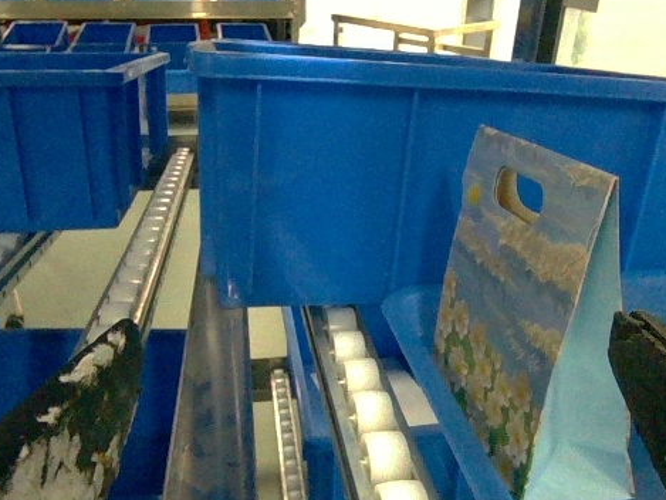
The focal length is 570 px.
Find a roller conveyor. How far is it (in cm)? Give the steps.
Location: (369, 424)
Opposite edges: (334, 440), (401, 412)
Size in pixels = sqrt((401 - 334)^2 + (440 - 412)^2) = 73 px
Real size: about 4.2 cm
Depth = focal length * real size / size in pixels = 570 * 4.2 / 73 = 32.8 cm
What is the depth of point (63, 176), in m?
0.604
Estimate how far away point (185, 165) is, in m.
0.941
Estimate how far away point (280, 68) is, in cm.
34.4
